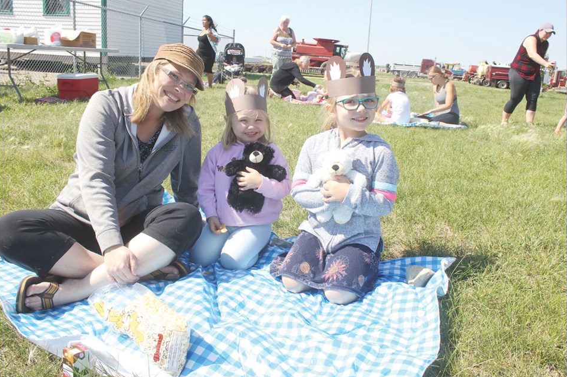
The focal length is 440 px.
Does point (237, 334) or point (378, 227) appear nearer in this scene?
point (237, 334)

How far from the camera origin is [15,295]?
2.25 m

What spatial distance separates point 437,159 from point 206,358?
4056mm

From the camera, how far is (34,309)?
2149mm

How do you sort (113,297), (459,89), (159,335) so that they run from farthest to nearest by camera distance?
(459,89) → (113,297) → (159,335)

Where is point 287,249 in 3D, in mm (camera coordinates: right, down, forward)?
(29, 422, 3053)

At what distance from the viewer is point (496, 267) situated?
8.95 feet

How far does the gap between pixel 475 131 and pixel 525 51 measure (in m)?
1.62

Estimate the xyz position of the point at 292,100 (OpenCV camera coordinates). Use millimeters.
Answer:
(210, -2094, 10377)

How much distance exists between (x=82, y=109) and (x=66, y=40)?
107 inches

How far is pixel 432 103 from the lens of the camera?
13.1m

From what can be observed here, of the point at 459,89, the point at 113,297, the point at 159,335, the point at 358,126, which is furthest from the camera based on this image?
the point at 459,89

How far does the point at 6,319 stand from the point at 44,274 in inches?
10.1

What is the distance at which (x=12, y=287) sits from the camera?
232cm

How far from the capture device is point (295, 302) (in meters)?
2.43

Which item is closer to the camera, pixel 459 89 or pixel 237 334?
pixel 237 334

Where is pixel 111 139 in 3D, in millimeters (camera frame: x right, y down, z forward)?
(-943, -271, 2408)

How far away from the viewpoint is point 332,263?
2.47 m

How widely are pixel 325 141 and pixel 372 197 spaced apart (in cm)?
50

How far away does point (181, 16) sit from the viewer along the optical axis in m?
19.7

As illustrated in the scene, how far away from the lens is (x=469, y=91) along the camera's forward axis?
19.6 metres

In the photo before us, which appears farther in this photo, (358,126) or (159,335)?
(358,126)

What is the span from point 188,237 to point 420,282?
1.35m
